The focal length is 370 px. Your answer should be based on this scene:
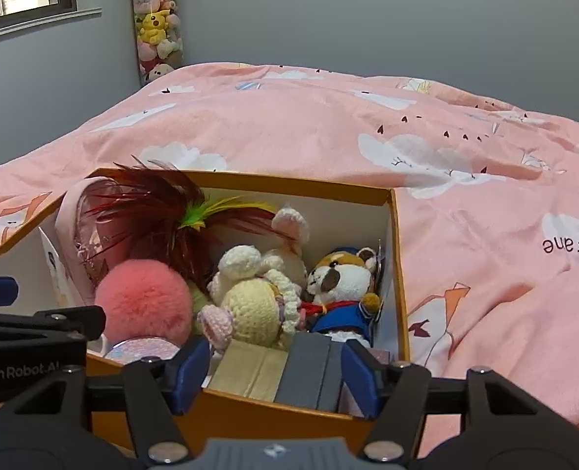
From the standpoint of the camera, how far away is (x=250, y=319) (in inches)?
9.98

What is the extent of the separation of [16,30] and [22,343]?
170.0 cm

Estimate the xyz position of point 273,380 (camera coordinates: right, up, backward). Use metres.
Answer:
(-0.010, -0.090, -0.214)

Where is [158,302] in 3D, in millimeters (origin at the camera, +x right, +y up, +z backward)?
(-99, -50, -261)

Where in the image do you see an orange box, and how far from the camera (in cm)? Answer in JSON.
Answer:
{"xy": [394, 272], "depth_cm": 22.5}

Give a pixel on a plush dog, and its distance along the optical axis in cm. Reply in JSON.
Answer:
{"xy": [345, 292], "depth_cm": 27.9}

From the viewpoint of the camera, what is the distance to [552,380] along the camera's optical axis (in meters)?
0.16

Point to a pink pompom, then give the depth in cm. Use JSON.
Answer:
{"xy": [144, 304], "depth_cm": 25.6}

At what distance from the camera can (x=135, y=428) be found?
0.194 ft

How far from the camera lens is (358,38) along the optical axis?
169.1cm

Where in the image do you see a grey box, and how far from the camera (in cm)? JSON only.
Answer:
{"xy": [310, 373], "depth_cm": 20.1}

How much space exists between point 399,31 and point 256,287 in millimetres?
1837

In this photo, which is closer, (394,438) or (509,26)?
(394,438)

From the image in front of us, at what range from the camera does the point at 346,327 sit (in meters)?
0.26

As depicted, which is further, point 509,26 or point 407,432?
point 509,26

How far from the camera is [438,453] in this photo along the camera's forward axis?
5.2 centimetres

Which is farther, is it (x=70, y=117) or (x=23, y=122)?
(x=70, y=117)

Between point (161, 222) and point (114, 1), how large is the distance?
1.99 m

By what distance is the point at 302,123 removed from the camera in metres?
0.53

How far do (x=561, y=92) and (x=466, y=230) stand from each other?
1858 mm

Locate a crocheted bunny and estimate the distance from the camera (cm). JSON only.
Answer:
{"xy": [254, 302], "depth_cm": 25.8}

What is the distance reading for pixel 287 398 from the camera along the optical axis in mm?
186

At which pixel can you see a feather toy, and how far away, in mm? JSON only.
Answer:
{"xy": [151, 223], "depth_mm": 311}
